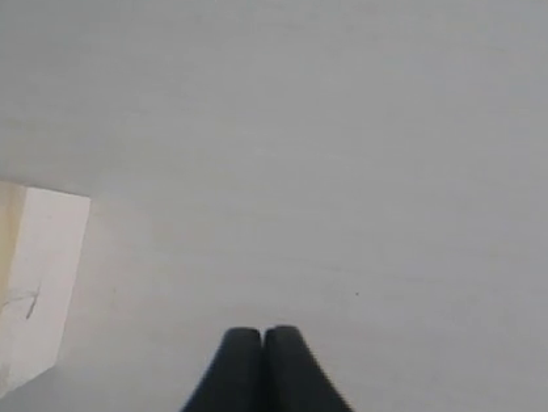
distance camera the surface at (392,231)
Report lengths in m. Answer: Depth: 0.304 m.
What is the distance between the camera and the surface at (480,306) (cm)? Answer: Roughly 30.2 cm from the viewpoint.
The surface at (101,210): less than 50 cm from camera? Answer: yep
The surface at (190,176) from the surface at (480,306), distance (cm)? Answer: My estimate is 14.7 cm.
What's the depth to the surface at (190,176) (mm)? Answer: The depth is 307 mm.
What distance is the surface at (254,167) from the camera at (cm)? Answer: 30.6 cm from the camera.
